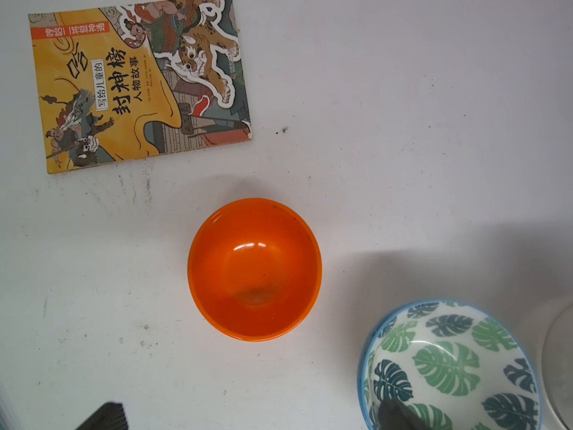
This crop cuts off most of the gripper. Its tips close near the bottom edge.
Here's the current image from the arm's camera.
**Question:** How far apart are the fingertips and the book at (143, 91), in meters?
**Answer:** 0.339 m

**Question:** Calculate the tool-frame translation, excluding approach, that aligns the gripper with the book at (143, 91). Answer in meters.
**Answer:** Left: 0.123 m / up: 0.093 m

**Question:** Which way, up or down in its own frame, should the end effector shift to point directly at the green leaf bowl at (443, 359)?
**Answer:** Down

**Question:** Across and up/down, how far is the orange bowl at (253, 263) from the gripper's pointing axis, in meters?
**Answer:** Right: 0.001 m / down: 0.049 m

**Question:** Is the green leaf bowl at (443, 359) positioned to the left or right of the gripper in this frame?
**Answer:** Right

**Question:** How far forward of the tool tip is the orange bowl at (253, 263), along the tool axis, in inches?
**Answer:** 7.3 in

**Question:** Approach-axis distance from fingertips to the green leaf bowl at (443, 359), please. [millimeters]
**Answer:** 121 mm

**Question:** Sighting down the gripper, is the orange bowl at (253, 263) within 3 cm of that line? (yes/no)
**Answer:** No

